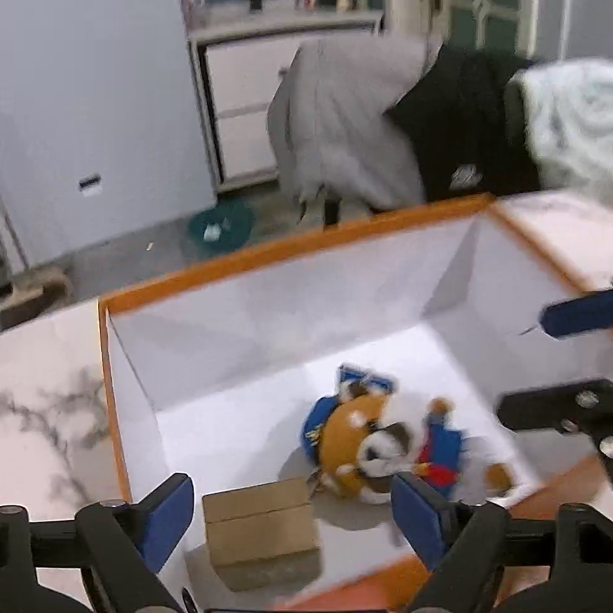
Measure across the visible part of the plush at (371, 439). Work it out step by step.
Actual size ≈ 10.2 cm
Edge pixels: (307, 418), (460, 469)
Size in pixels = √((460 - 307)² + (469 - 418)²) = 161 px
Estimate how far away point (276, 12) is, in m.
1.65
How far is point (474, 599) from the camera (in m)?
0.06
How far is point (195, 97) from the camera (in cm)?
149.2
